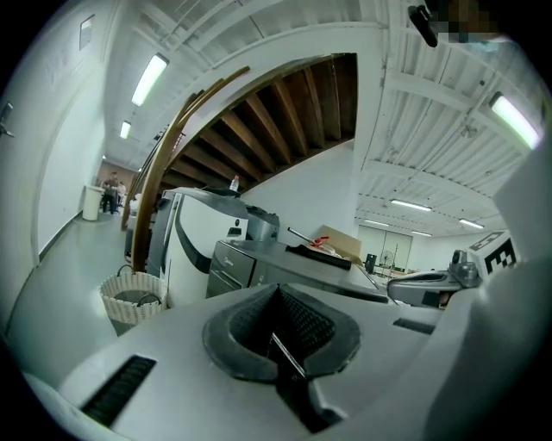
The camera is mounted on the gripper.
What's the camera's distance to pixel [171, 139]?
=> The camera is 43.1 inches from pixel [171, 139].
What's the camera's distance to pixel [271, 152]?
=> The camera is 65.4 inches from pixel [271, 152].
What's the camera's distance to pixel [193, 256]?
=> The camera is 26.2 inches from pixel [193, 256].
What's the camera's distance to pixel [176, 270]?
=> The camera is 25.5 inches from pixel [176, 270].
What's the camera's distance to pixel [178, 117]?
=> The camera is 42.1 inches from pixel [178, 117].
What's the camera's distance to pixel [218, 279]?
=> The camera is 17.3 inches from pixel [218, 279].
